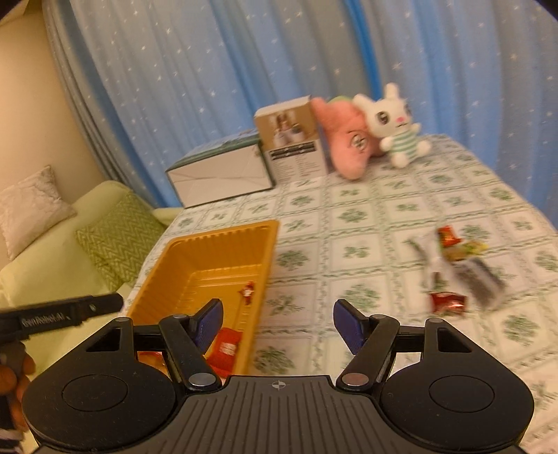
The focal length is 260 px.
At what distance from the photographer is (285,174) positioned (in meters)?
0.631

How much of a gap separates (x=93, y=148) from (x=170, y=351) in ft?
5.792

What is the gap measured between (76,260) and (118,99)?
0.845 metres

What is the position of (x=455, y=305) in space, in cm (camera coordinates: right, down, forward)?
(20.3, 7.2, 24.2)

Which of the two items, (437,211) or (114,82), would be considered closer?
(437,211)

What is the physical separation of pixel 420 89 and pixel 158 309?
0.827m

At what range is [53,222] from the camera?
0.954 metres

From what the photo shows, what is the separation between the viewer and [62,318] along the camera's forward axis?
13.7 cm

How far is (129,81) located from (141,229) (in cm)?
76.2

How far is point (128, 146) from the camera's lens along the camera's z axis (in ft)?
4.033

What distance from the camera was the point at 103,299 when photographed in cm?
18.6

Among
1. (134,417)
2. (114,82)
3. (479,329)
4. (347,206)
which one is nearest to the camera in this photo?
(134,417)

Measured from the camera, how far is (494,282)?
23.2 centimetres

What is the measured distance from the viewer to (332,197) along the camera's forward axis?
0.519 m

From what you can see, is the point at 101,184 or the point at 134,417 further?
the point at 101,184

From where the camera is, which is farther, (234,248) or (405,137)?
(405,137)

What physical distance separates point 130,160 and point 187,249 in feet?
3.800

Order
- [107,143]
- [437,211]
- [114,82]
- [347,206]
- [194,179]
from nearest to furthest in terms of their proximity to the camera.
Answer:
[437,211], [347,206], [194,179], [114,82], [107,143]

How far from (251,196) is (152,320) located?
1.282ft

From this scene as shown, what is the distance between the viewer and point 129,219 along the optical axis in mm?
1163

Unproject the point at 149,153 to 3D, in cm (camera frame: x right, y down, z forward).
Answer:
(-67.7, -46.6, 121.2)

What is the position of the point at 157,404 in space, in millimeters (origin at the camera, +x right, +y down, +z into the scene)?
(-27, 36, 45)

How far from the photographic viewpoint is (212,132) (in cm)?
97.9
